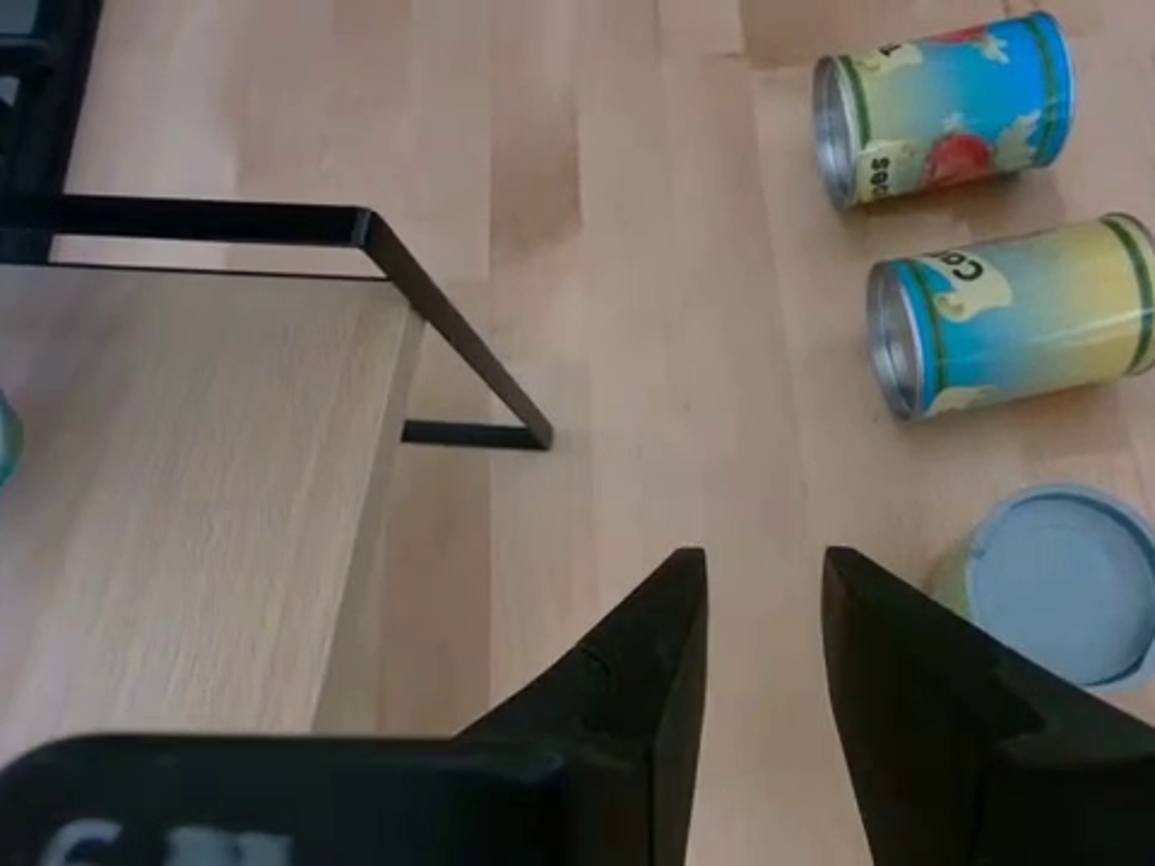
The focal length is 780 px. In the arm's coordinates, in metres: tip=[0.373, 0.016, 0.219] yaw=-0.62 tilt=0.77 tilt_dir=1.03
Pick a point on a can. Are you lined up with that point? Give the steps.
Can: at (946, 109)
Spot straight below the gripper: (759, 713)
Gap right in the picture ≈ 0.088 m
Gap up in the picture ≈ 0.238 m
Picture right, in the arm's axes = (cos(yaw), sin(yaw)) = (cos(-0.62), sin(-0.62)) = (0.814, -0.581)
Picture up, in the arm's axes = (-sin(yaw), cos(yaw)) = (0.581, 0.814)
Move = gap right × picture right + gap up × picture up = 0.088 × (0.814, -0.581) + 0.238 × (0.581, 0.814) = (0.210, 0.143) m
Goal = tip + move = (0.373, 0.016) + (0.210, 0.143) = (0.583, 0.159) m
Distance to move = √(0.210² + 0.143²) = 0.254 m
Lined up (within 0.02 m)? 0.254 ≥ 0.02, so no
